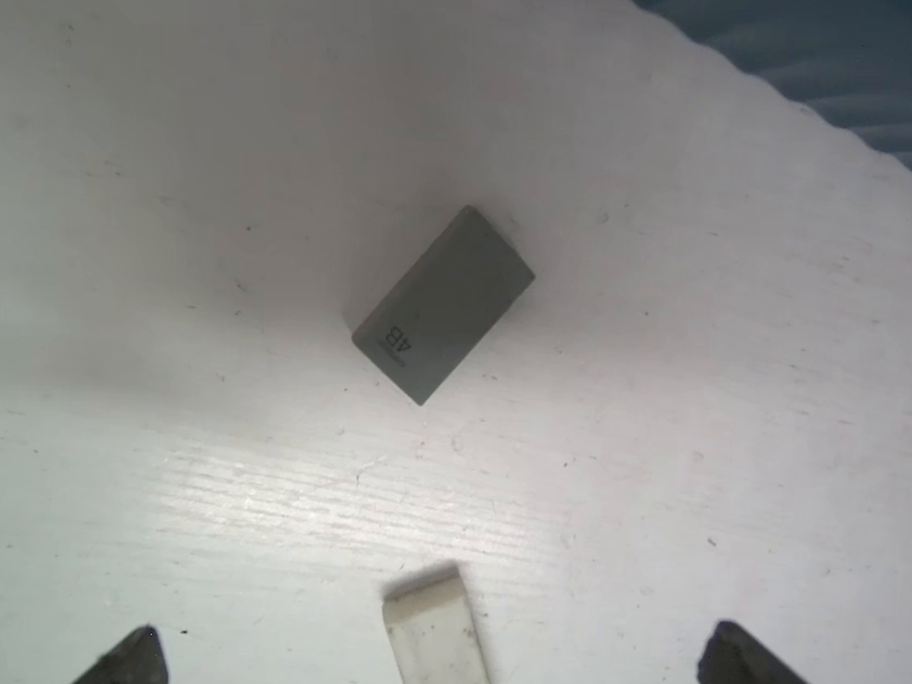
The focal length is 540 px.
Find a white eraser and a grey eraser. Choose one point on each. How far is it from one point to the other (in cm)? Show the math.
White eraser: at (442, 658), depth: about 15.8 cm
Grey eraser: at (442, 306), depth: about 13.7 cm
Offset across the image: about 9.5 cm
Depth offset = 15.8 - 13.7 = 2.1 cm
Straight-line distance = sqrt(offset across the image^2 + depth offset^2) = sqrt(9.5^2 + 2.1^2) = 9.7 cm
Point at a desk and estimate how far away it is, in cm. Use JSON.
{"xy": [7, 287], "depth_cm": 12.8}
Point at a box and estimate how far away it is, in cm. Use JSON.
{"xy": [888, 62], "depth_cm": 10.2}
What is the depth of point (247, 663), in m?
0.16
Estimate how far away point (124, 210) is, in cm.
12.9
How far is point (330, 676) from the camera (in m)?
0.16
